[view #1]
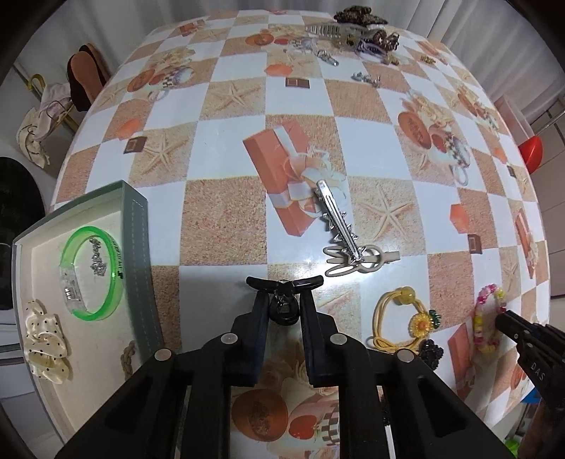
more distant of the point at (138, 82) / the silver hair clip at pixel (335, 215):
the point at (138, 82)
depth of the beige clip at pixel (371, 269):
14.8 centimeters
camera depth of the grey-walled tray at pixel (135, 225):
12.7 centimeters
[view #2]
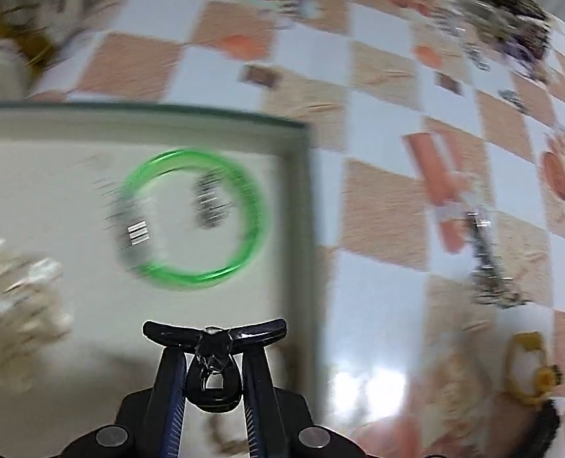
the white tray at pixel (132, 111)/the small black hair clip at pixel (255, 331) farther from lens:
the white tray
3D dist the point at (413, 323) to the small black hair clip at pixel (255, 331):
14.4 centimeters
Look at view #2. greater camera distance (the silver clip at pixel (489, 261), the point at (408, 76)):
the point at (408, 76)
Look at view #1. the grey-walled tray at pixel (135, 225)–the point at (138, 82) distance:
23.1 centimeters
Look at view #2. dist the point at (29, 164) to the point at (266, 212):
14.6 centimeters
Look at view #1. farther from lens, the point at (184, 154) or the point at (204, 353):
the point at (184, 154)
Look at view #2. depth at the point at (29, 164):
20.6 centimeters
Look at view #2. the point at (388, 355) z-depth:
22.0 centimeters
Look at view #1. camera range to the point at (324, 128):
17.3 centimeters
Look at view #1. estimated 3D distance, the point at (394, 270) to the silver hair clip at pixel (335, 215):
6.1 centimeters
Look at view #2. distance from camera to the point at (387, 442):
20.0 centimeters
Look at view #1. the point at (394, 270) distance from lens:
14.9 centimeters
